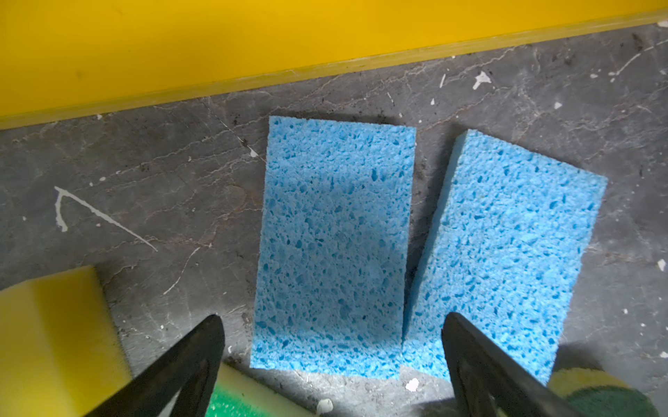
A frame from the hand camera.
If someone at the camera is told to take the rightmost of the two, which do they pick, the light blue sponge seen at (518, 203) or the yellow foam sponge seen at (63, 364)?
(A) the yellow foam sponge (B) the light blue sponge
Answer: (B) the light blue sponge
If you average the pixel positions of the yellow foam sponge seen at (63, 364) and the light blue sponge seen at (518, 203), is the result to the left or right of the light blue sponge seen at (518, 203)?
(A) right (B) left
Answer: (B) left
